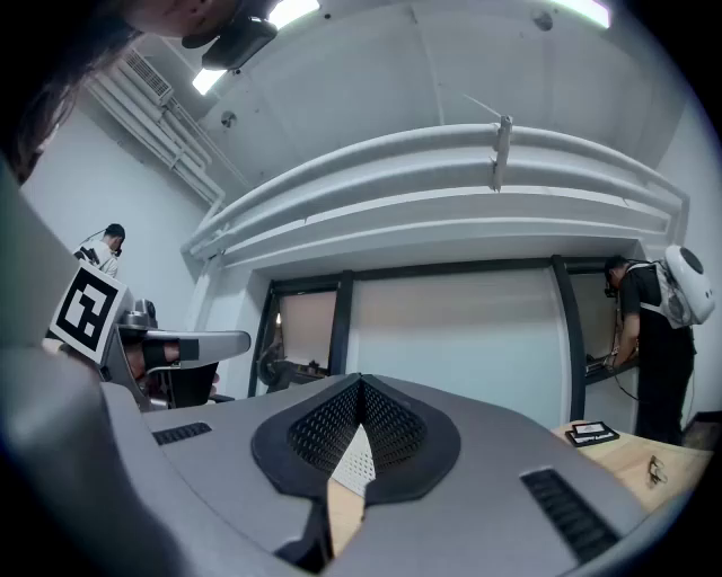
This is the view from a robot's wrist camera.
Relative to the camera, point (x=244, y=179) is deeper than point (x=290, y=358) by 1.3 feet.
Of point (x=364, y=369) and point (x=323, y=313), the more remote from the camera is point (x=323, y=313).
Of point (x=220, y=284) and point (x=234, y=218), the more remote from the camera is point (x=220, y=284).
Point (x=437, y=357) appears at a camera distance of 3.4 feet.
The straight-line distance between point (x=234, y=218) and point (x=437, y=357) is 6.0 feet.
The 3D distance between point (x=323, y=313) and point (x=244, y=179) comes to 7.9 feet.
